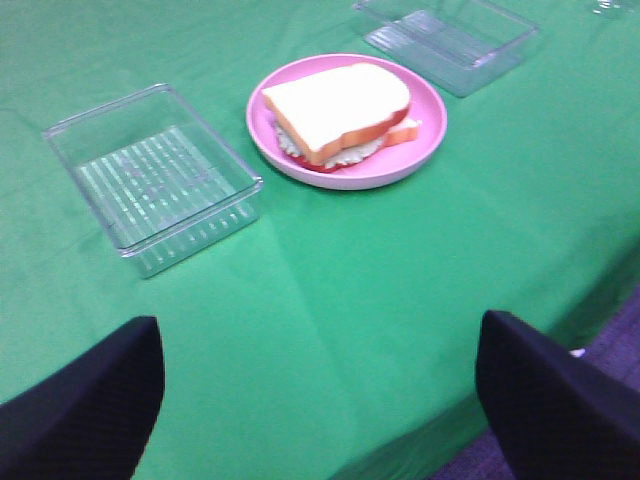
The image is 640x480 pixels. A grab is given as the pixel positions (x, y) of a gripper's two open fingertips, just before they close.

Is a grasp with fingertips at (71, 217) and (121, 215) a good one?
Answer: No

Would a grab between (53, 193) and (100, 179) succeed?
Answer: Yes

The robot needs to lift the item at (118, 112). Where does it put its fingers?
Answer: [[191, 163], [234, 142]]

